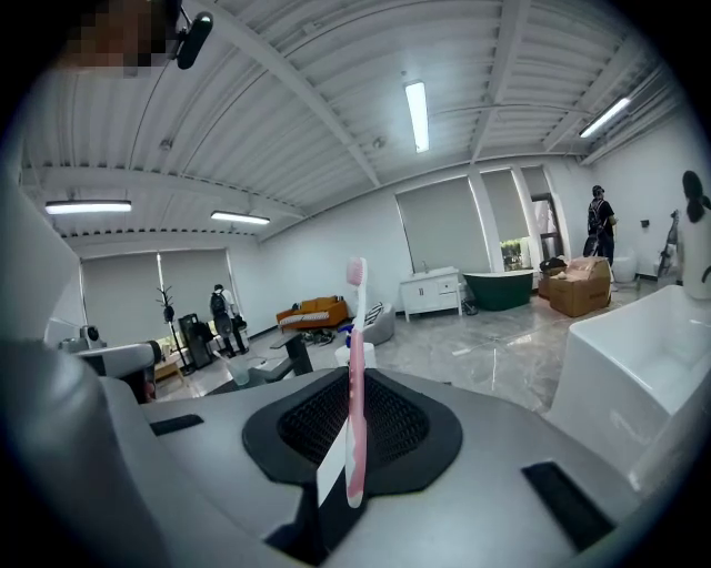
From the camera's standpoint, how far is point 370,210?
340.8cm

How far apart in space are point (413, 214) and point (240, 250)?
14.590 feet

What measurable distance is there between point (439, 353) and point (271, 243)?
478.0 cm

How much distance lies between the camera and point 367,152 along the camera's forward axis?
217.6 centimetres

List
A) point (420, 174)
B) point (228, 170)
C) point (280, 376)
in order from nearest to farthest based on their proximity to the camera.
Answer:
1. point (280, 376)
2. point (228, 170)
3. point (420, 174)

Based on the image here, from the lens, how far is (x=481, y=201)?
8.372 ft

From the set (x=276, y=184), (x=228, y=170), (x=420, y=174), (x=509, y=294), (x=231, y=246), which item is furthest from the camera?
(x=231, y=246)

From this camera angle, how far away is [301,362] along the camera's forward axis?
44.4cm

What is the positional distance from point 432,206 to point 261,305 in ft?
16.187

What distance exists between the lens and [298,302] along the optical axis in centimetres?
441.5

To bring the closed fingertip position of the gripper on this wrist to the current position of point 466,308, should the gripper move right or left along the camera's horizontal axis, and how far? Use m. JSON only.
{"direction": "right", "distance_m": 1.893}

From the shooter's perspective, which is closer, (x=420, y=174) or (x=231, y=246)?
(x=420, y=174)

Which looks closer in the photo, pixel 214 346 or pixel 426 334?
pixel 426 334

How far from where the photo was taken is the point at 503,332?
1643 millimetres

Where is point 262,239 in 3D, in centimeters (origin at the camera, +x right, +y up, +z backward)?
(-272.6, 139.1, -441.4)

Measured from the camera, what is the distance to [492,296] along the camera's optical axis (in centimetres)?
222.9

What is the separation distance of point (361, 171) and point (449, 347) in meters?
3.133

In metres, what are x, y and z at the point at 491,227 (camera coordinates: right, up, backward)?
(2.551, 1.110, -2.556)

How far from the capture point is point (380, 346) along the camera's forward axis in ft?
7.500

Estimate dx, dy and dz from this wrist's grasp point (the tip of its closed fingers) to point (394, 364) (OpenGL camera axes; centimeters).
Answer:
(44.0, -82.1, -164.7)

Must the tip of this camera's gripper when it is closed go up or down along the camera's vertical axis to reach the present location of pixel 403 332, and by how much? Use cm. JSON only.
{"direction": "down", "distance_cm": 68.0}

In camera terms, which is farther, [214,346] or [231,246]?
[231,246]

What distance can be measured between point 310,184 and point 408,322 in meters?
3.115

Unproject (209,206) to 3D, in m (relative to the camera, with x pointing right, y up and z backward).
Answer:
(-2.656, 1.447, -2.277)

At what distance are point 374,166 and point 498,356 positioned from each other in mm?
3310

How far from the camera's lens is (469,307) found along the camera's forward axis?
249.9 cm

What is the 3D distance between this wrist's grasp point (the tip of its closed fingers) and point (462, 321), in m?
2.829
